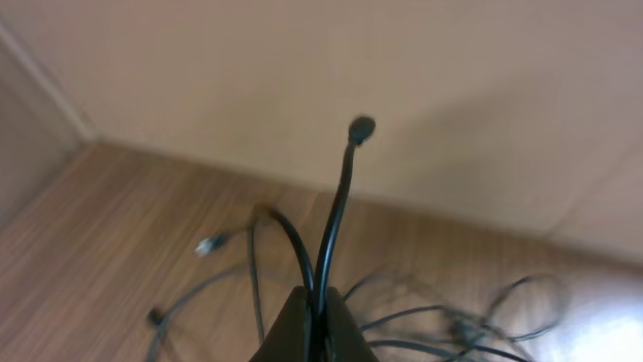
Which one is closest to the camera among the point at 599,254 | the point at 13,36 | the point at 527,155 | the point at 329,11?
the point at 329,11

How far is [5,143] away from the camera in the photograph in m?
0.43

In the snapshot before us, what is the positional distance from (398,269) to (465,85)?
200 mm

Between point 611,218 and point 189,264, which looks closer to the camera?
point 611,218

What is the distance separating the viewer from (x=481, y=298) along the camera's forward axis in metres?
0.34

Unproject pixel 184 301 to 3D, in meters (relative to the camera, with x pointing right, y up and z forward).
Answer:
(-0.148, -0.130, 0.357)

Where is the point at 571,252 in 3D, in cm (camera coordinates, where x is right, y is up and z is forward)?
(26.9, -7.7, 36.1)

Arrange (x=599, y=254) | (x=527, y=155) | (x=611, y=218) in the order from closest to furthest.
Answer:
1. (x=527, y=155)
2. (x=611, y=218)
3. (x=599, y=254)

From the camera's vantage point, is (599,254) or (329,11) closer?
(329,11)

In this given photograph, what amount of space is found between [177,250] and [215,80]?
20.3cm

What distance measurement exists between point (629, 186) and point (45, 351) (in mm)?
569

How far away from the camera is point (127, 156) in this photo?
50.4 centimetres

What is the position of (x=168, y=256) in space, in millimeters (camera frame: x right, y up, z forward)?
(-181, -89, 393)

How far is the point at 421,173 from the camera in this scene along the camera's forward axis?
1.188 ft

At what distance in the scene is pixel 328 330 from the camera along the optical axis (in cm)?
6.7

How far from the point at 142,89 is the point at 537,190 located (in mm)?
451

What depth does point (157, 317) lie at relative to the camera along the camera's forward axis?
348 mm

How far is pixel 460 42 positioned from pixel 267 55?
0.17 m

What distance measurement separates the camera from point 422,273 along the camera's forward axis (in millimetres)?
357

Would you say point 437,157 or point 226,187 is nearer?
point 437,157

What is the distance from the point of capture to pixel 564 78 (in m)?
0.23

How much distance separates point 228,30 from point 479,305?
357 mm

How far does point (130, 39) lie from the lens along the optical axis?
34.8 centimetres
